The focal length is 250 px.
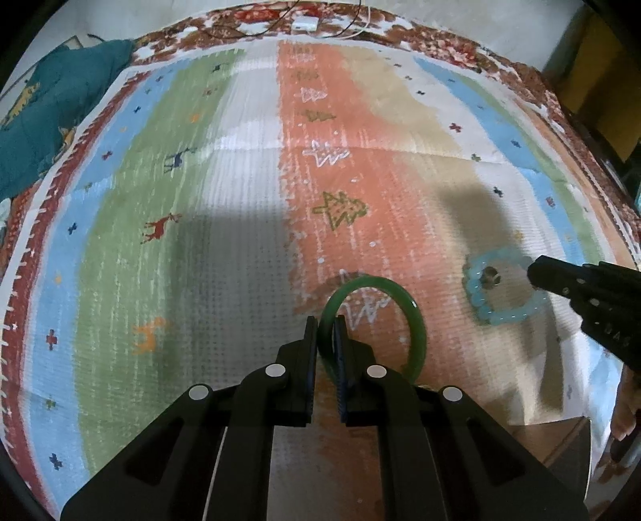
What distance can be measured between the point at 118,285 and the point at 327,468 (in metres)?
0.188

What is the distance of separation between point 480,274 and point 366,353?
5.53 inches

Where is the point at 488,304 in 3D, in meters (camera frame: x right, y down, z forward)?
(0.130, 0.032, 0.163)

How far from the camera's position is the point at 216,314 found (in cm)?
13.9

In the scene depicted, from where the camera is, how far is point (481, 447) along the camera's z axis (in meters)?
0.044

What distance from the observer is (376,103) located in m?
0.271

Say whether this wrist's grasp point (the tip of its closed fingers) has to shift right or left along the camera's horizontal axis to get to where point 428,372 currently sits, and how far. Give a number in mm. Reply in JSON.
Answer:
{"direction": "right", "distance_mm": 67}

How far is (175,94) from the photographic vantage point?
10.01 inches

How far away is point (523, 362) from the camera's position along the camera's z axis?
14.2 centimetres

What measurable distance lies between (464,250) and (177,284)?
0.718 feet

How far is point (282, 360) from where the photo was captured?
0.088 metres

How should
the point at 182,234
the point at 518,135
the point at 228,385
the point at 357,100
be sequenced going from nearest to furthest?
the point at 228,385 < the point at 182,234 < the point at 357,100 < the point at 518,135

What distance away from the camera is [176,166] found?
18.7 centimetres

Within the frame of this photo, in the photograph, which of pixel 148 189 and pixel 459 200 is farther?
pixel 459 200

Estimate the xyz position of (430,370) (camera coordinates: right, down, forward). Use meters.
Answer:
(0.069, 0.068, 0.139)

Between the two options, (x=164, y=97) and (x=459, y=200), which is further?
(x=164, y=97)

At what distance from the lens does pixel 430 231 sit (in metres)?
0.184

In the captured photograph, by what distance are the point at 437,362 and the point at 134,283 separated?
21.7cm

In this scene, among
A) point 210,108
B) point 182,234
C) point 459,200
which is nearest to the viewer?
point 182,234

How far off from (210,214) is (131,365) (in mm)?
124

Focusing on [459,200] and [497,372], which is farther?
[459,200]

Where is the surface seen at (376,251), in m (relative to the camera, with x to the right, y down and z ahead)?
(0.036, -0.009, 0.170)

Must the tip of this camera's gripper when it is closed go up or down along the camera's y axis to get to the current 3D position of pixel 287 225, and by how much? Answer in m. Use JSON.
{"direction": "up", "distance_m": 0.063}

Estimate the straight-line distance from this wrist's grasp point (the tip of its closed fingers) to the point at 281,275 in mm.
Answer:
46

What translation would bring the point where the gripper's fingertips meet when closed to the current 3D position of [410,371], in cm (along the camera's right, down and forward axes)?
(5.1, 2.9, 0.2)

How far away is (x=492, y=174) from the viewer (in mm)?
235

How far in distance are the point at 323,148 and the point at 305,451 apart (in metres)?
0.237
